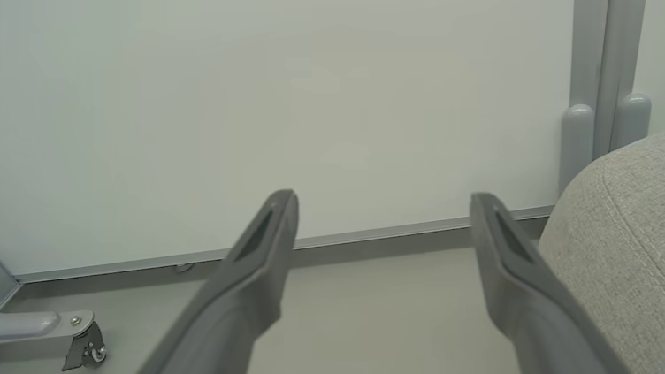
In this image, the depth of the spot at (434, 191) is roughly 607 millimeters.
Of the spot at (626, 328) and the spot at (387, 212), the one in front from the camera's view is the spot at (626, 328).
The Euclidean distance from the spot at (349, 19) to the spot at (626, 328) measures 403 millimeters.
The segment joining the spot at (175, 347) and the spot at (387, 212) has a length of 574 millimeters.
